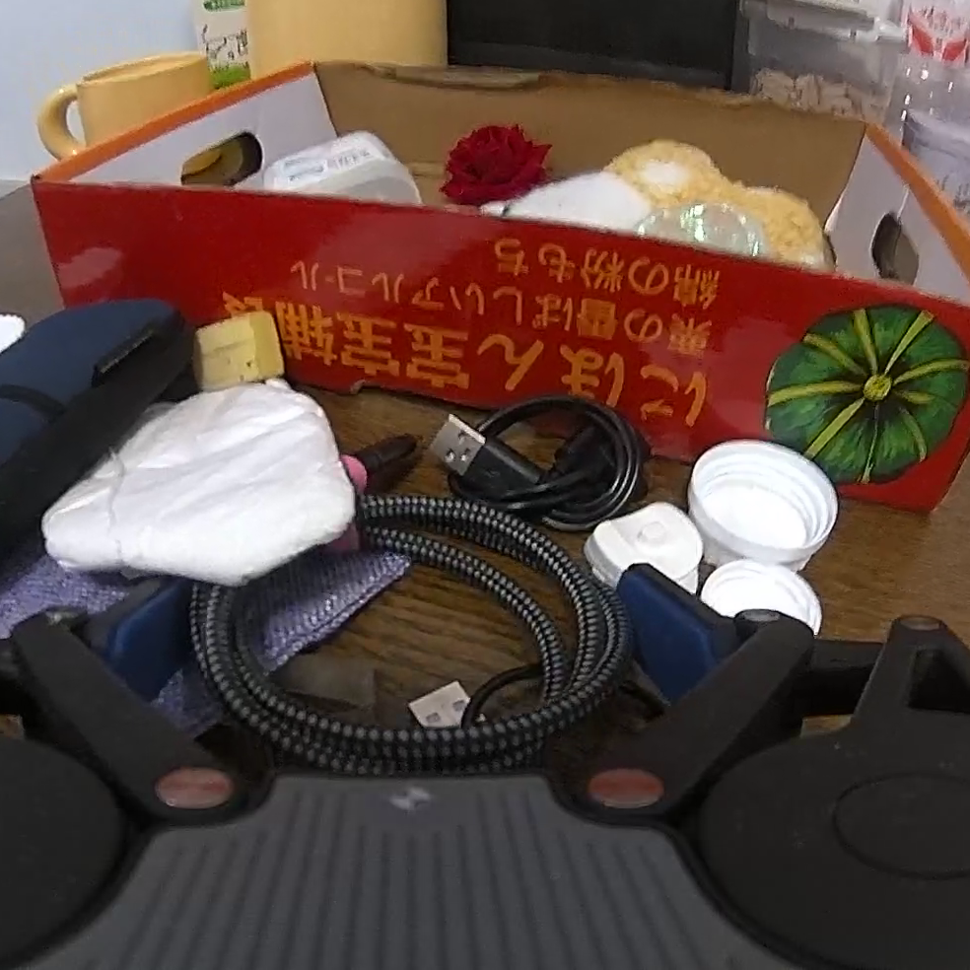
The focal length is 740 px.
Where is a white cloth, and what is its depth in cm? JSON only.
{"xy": [168, 505], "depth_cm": 15.0}
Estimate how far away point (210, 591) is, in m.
0.129
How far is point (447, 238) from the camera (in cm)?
19.3
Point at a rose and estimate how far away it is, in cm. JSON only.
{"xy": [497, 162], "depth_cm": 36.6}
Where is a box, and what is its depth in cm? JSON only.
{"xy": [874, 362], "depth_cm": 16.4}
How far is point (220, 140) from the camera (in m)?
0.339
